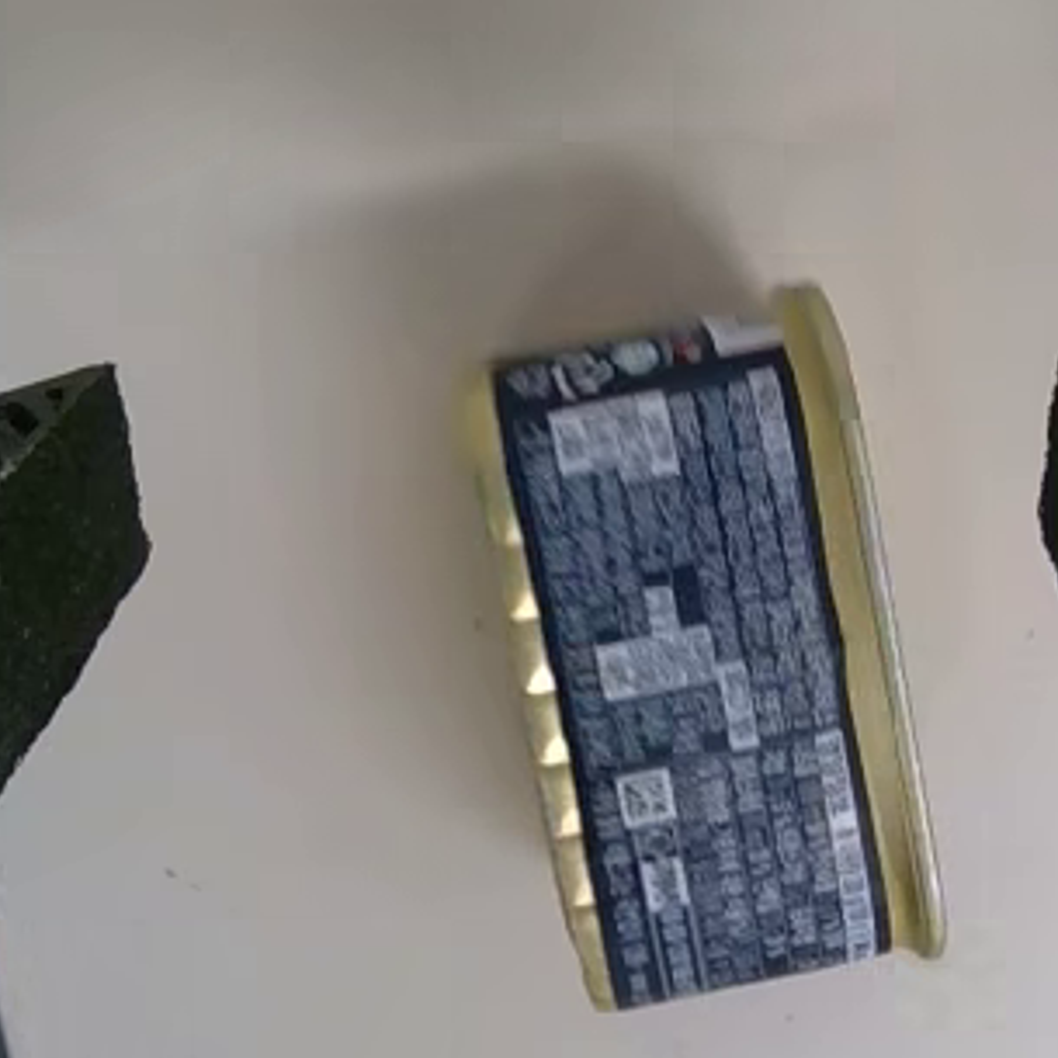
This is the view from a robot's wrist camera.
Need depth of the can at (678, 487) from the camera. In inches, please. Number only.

7.0

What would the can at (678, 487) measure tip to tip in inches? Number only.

3.6

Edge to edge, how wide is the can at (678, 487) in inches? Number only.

2.0

